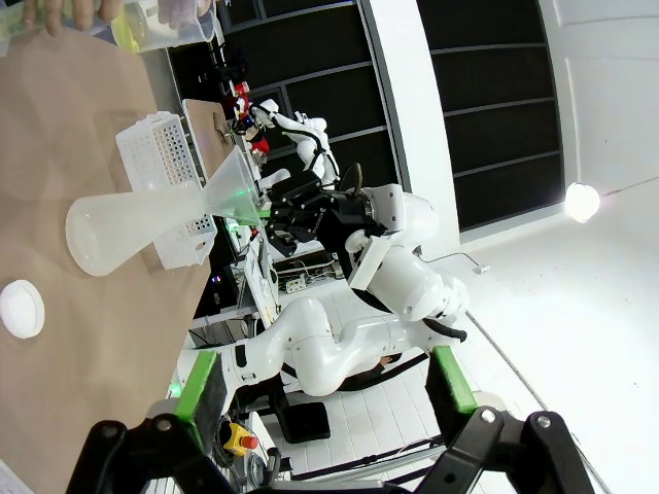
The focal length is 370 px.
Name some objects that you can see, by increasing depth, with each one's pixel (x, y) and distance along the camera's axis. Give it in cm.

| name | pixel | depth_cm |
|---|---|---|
| white round lid | [22, 306] | 26.0 |
| white plastic basket | [154, 152] | 57.8 |

